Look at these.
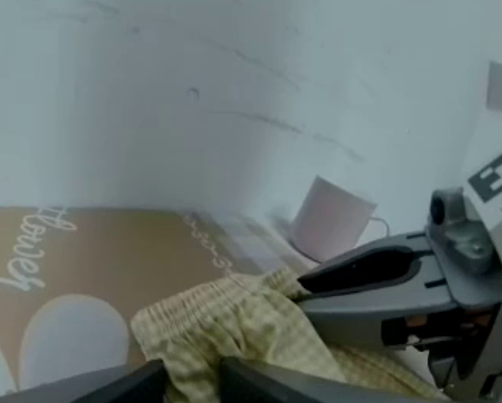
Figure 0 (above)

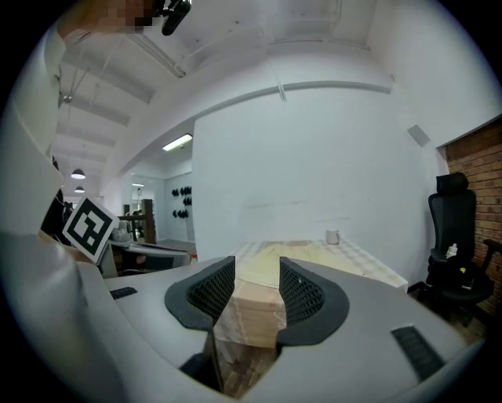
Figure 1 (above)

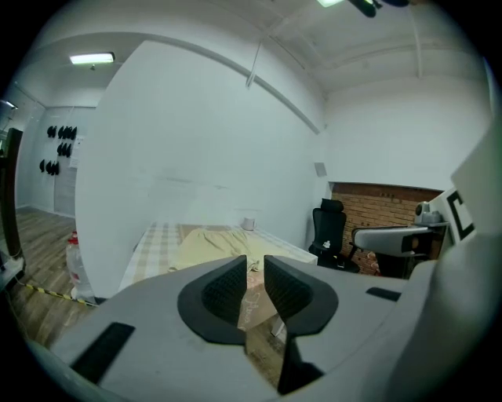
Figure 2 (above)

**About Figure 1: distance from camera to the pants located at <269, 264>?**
53.2 cm

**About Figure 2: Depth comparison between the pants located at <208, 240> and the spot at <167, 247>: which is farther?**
the pants located at <208, 240>

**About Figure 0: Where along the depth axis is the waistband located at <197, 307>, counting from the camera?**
10.8 cm

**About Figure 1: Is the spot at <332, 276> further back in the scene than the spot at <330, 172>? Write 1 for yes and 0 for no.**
0

